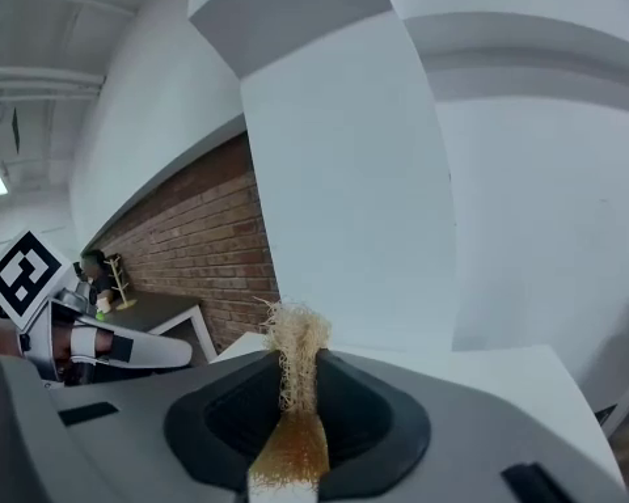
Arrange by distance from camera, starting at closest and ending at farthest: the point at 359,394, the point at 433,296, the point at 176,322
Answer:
the point at 359,394 → the point at 433,296 → the point at 176,322

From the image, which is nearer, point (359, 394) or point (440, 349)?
point (359, 394)

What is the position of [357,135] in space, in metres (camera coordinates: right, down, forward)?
(0.082, -0.219, 0.339)

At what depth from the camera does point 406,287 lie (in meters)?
0.372

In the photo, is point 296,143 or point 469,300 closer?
point 296,143

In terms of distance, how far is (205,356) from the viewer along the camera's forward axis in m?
1.041

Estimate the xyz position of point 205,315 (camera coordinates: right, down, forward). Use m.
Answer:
(-0.626, 0.369, 1.015)

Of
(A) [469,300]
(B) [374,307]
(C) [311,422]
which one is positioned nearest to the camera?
(C) [311,422]

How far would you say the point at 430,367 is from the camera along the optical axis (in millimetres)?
329

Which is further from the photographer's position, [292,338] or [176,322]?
[176,322]

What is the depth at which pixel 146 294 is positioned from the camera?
1220mm

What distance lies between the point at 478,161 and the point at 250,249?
31.28 inches

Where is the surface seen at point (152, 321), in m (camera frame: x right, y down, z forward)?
(-0.769, 0.341, 0.749)

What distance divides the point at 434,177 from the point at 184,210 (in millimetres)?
1046

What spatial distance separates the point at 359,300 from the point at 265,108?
0.494m

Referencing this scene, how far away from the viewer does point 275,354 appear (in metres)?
0.093

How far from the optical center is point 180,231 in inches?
36.56

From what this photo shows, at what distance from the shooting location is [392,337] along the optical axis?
403 millimetres

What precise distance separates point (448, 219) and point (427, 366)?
0.935ft

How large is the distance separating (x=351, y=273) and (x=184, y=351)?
0.332 metres

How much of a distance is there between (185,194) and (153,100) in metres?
0.488

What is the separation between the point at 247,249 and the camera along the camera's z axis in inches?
30.30

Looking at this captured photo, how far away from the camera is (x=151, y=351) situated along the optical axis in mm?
122
